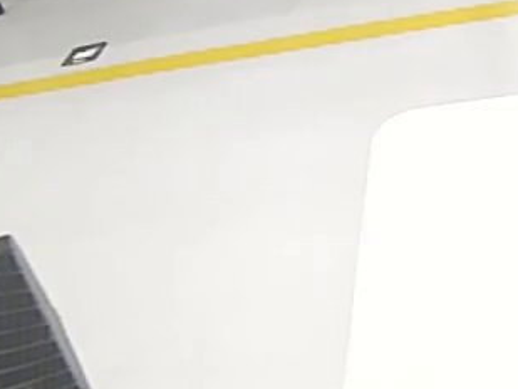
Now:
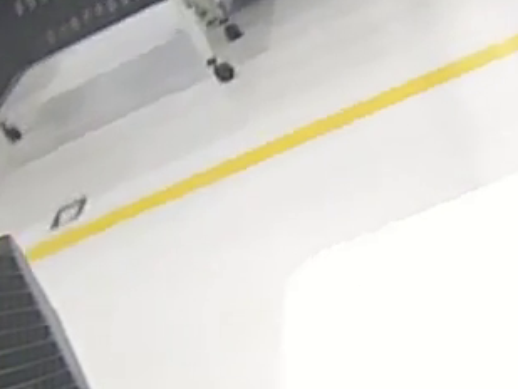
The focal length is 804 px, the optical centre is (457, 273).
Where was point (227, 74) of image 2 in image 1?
out of view
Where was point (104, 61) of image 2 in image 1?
out of view
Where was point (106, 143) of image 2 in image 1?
out of view
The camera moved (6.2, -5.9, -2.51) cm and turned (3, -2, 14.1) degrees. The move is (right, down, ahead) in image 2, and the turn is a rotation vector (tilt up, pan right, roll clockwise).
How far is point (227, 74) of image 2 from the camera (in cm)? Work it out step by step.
Match in image 1: out of view, so can't triangulate
Depth by eye ≈ 265.7 cm
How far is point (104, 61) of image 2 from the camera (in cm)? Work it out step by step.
Match in image 1: out of view, so can't triangulate
Depth by eye ≈ 334.0 cm
